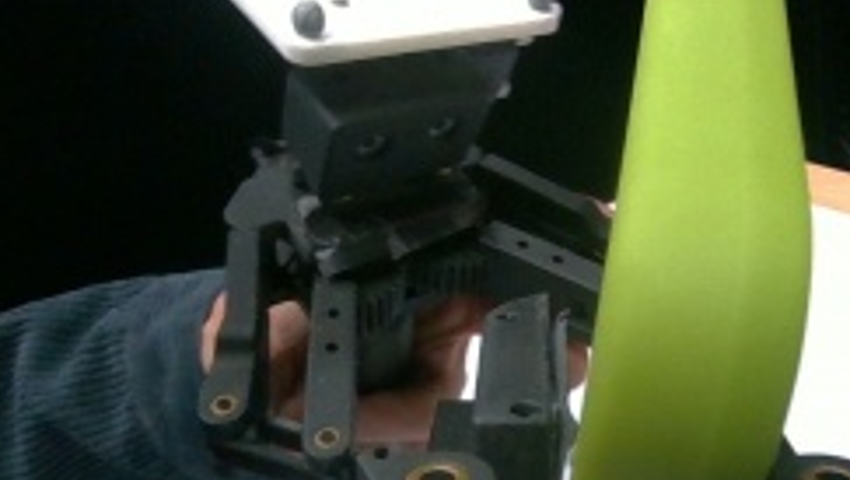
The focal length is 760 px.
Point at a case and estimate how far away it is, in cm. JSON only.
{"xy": [701, 232], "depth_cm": 5.9}
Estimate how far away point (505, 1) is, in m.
0.176
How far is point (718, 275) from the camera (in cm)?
5.8
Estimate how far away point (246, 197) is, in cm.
19.6
